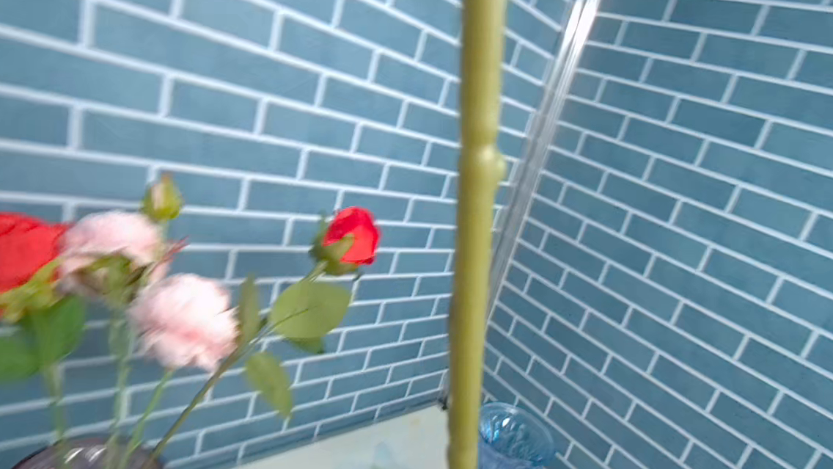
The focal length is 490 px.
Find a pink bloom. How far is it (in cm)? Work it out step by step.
Location: (181, 312)
Opposite edges: (172, 276), (193, 365)
Size in pixels = √((193 − 172)² + (365 − 276)²) = 91 px
Actual size ≈ 6.3 cm
Depth = focal length × actual size / size in pixels = 490 × 6.3 / 91 = 33.9 cm
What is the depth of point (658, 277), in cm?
72.9
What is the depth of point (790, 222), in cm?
61.7
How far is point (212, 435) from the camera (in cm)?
65.6
